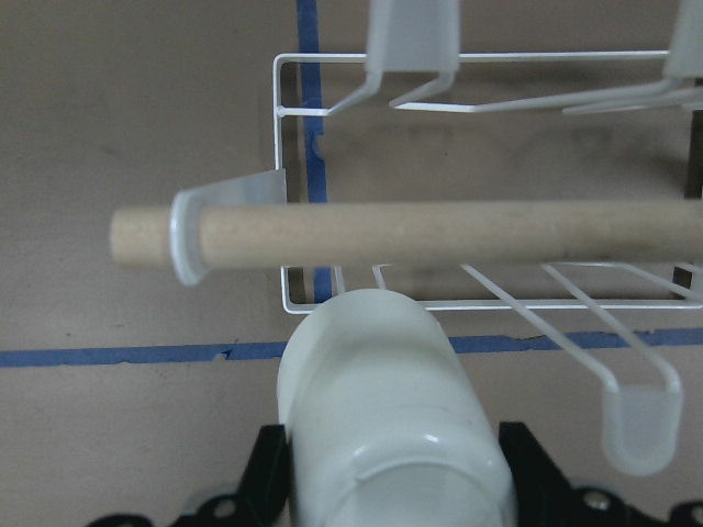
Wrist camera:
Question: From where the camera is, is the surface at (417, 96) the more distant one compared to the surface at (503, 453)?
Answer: yes

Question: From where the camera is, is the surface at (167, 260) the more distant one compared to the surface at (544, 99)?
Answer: no

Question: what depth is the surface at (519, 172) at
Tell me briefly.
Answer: The depth of the surface at (519, 172) is 27.2 cm.

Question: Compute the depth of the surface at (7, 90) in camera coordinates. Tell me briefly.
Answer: The distance between the lens and the surface at (7, 90) is 26.3 cm.

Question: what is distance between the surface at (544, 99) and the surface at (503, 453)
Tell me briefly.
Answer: Measured in 3D, the distance from the surface at (544, 99) to the surface at (503, 453) is 19.3 cm.

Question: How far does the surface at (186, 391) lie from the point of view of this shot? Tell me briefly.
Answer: The surface at (186, 391) sits 29.6 cm from the camera.

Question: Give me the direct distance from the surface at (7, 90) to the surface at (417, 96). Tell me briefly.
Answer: Measured point to point, the surface at (7, 90) and the surface at (417, 96) are 21.4 cm apart.

